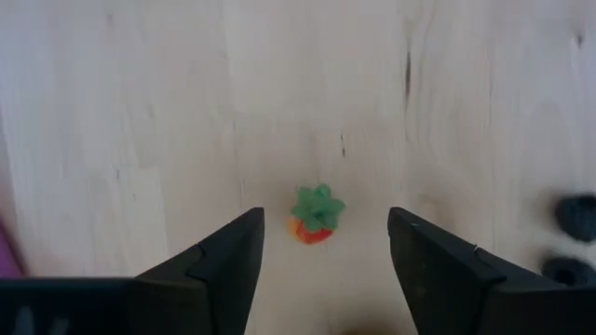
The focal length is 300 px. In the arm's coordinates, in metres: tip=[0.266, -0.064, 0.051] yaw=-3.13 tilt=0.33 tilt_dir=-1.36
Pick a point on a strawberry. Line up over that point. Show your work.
Strawberry: pixel (317, 214)
Spot straight below the gripper: (327, 206)
Offset right in the image ≈ -0.005 m
Offset up in the image ≈ -0.004 m
Image right, in the arm's axes = (cos(yaw), sin(yaw)) = (cos(-3.13), sin(-3.13)) = (-1.000, -0.012)
Image up, in the arm's axes = (-sin(yaw), cos(yaw)) = (0.012, -1.000)
Move = offset right · image right + offset up · image up = -0.005 · (-1.000, -0.012) + (-0.004) · (0.012, -1.000) = (0.005, 0.004) m
New position = tip + move = (0.266, -0.064) + (0.005, 0.004) = (0.271, -0.060) m
Distance to move = √(0.005² + 0.004²) = 0.006 m
Lined up already (within 0.02 m)? 0.006 < 0.02, so yes
